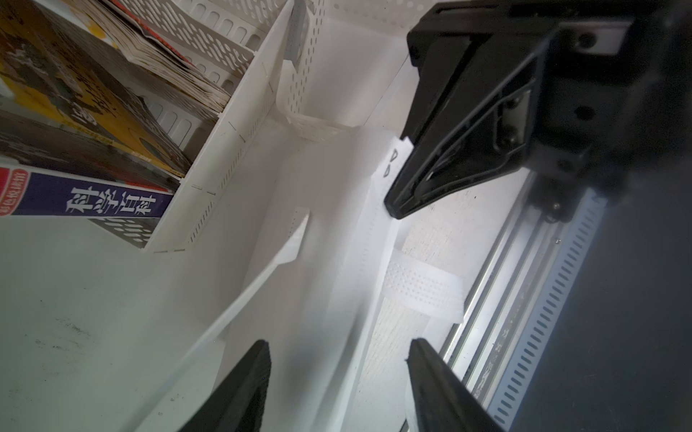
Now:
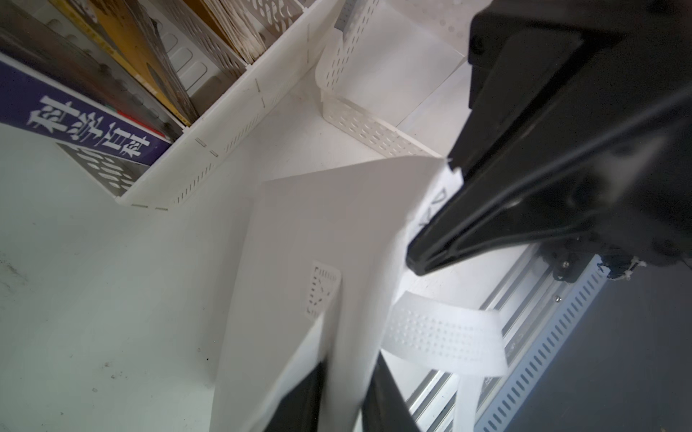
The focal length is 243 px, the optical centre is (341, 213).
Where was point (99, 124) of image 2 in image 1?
[114, 196]
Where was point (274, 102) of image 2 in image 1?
[252, 134]
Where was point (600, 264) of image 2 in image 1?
[595, 196]
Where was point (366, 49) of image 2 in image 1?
[321, 64]
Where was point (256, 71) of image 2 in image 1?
[227, 115]
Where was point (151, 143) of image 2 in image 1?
[157, 199]
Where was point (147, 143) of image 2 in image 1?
[154, 200]
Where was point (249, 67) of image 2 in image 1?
[220, 115]
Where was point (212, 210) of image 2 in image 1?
[222, 240]
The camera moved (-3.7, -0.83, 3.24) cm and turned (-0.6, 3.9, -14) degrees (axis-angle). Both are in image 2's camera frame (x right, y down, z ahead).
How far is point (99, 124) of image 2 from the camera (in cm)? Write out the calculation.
Match in image 1: (114, 196)
Lens distortion: small
With the camera's turn undone = (114, 196) rotated by (0.6, -3.9, 14) degrees = (93, 132)
Parallax in y = 132 - 124 = 8 px, too small to triangulate
Estimated depth ≈ 15.5 cm
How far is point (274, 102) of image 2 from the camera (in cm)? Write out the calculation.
Match in image 1: (252, 134)
Lens distortion: small, but non-square pixels can throw off triangulation
Estimated depth ≈ 30.6 cm
